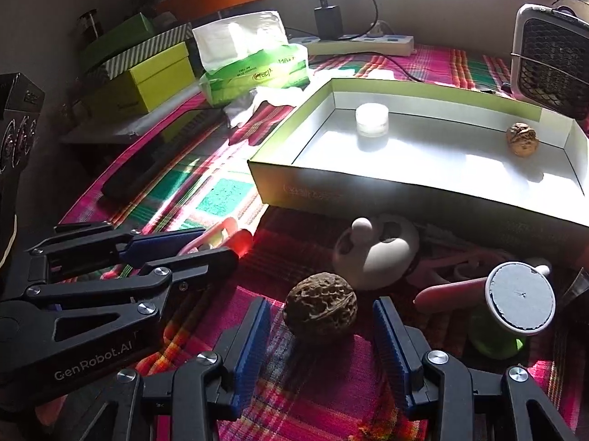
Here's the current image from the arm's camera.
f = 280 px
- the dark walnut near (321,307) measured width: 0.032 metres.
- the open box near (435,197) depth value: 0.126 metres.
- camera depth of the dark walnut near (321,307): 0.109 metres.
